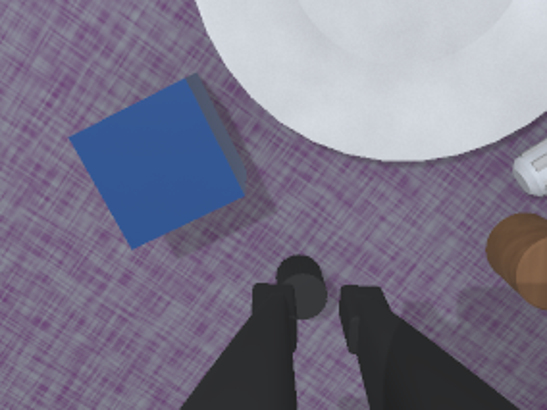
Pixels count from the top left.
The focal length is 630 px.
distance camera to point column 155, row 22 ... 10in.
point column 415, row 110 z-depth ... 10in.
true distance the cap located at column 305, row 283 to the cylinder located at column 542, row 260 ... 4in.
the block located at column 162, row 162 depth ... 9in.
